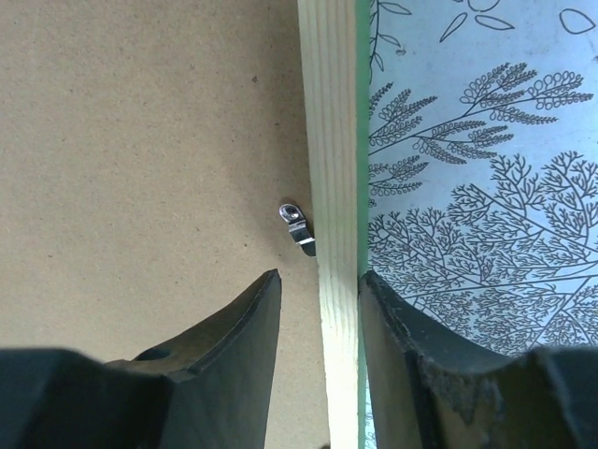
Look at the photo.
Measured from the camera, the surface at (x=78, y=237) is 8 in away.
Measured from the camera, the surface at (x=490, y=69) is 4 in away.
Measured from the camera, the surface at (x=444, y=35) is 4 in away.
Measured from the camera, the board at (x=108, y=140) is 7 in away.
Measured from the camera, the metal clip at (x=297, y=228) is 6 in away.
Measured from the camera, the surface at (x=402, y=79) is 5 in away.
